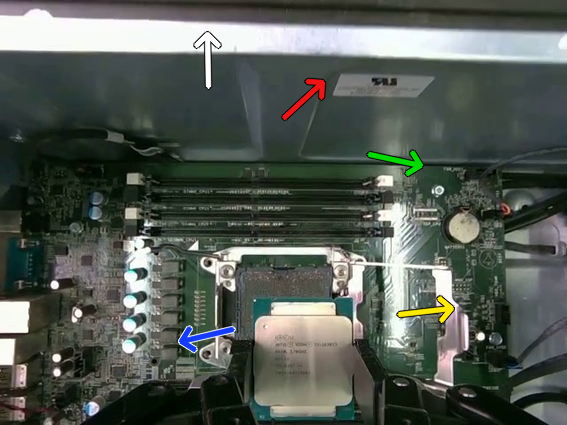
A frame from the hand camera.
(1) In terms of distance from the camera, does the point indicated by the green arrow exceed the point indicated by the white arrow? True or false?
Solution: True
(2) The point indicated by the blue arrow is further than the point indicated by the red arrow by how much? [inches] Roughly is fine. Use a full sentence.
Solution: Along the optical axis, the point indicated by the blue arrow is offset behind the point indicated by the red arrow by 4 inches.
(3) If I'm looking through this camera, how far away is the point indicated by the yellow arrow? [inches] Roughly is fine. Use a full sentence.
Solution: The z-distance from the camera to the point indicated by the yellow arrow is 7 inches.
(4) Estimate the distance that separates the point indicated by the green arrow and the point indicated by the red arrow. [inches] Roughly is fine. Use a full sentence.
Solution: The distance separating the point indicated by the green arrow and the point indicated by the red arrow is roughly 5 inches.
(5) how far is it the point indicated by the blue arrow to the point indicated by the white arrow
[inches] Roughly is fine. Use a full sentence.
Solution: A straight line from the point indicated by the blue arrow to the point indicated by the white arrow would be 7 inches long.
